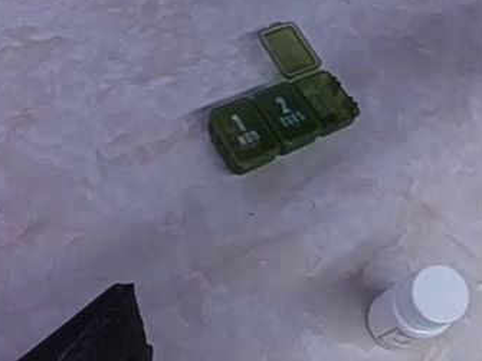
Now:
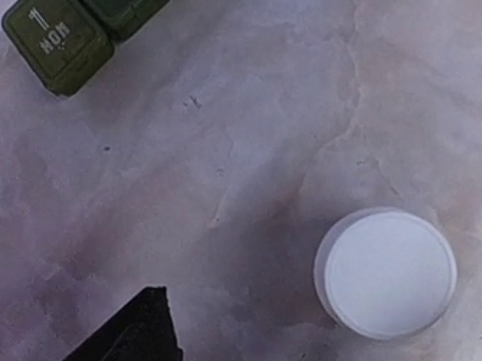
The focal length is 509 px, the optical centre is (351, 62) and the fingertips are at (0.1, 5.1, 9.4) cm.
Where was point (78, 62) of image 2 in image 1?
[259, 158]
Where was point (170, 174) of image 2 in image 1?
[290, 240]
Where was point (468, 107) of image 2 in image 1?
[463, 251]
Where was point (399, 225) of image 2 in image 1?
[443, 279]
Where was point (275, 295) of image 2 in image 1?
[338, 324]
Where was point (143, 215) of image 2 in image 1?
[267, 258]
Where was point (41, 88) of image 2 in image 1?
[218, 163]
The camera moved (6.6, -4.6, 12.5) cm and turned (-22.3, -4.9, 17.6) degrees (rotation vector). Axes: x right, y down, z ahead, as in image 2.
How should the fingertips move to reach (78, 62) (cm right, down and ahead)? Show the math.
In image 1: (259, 158)
Lens distortion: too large to triangulate
Depth ≈ 15.3 cm
Right of the camera ≈ -9.1 cm
Down from the camera ≈ 0.0 cm
From the fingertips = (right, down, depth) - fingertips = (-9.1, 0.0, 15.3) - (0.1, 5.1, 9.4) = (-9.2, -5.1, 5.9) cm
Between the fingers? no
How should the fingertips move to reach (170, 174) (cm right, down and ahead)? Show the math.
In image 1: (290, 240)
Lens distortion: large, but it mostly cancels out here
Without the rotation = (290, 240) rotated by (22.3, 4.9, -17.6) degrees = (360, 41)
Disparity in x = 360 - 170 = 190 px
Pixels from centre = 360 - 351 = 9 px
Depth = (focal length · move right - pixels from centre · move ahead) / disparity = (509 · 6.6 - 9 · 12.5) / 190 = (3359.4 - 112.5) / 190 = 3246.9 / 190 = 17.1 cm
Right of the camera ≈ -6.5 cm
Down from the camera ≈ 4.0 cm
From the fingertips = (right, down, depth) - fingertips = (-6.5, 4.0, 17.1) - (0.1, 5.1, 9.4) = (-6.6, -1.1, 7.7) cm
Between the fingers? no
